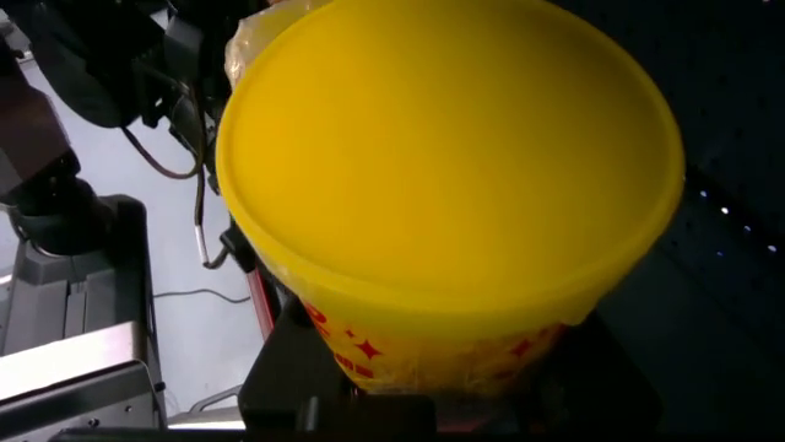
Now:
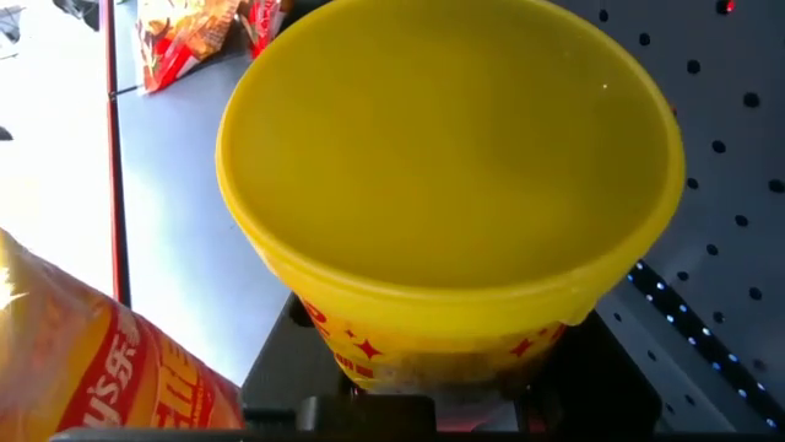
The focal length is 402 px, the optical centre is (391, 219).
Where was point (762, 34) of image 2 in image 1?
out of view
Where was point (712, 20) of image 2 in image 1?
out of view
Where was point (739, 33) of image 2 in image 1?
out of view
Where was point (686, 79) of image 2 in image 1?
out of view
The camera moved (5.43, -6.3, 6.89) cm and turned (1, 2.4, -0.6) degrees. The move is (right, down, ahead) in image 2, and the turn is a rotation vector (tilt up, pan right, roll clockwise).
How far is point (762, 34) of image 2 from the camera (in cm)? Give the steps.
In image 1: out of view, so can't triangulate
Depth ≈ 13.7 cm
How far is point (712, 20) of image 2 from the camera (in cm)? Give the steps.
In image 1: out of view, so can't triangulate
Depth ≈ 14.9 cm
